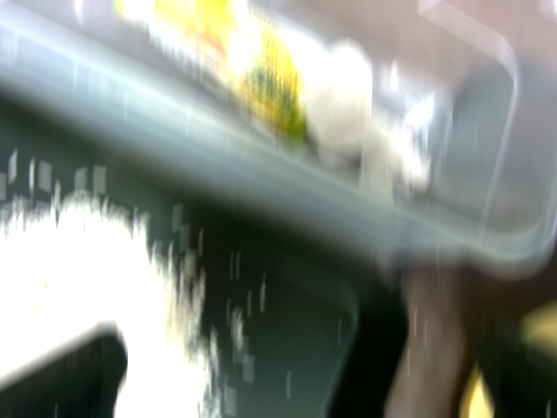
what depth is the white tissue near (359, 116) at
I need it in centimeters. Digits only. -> 19.3
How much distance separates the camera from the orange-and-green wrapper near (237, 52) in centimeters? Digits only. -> 22.7
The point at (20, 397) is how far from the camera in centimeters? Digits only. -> 6.7
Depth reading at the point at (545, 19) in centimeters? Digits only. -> 16.7
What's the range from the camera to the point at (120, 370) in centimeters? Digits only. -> 10.0
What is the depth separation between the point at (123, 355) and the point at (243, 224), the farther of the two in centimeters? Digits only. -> 10.4
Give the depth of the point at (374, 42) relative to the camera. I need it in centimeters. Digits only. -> 24.3
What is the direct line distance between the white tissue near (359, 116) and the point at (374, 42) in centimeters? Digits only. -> 8.2
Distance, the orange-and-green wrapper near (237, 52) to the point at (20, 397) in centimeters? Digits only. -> 20.5
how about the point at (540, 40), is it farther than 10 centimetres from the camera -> Yep.
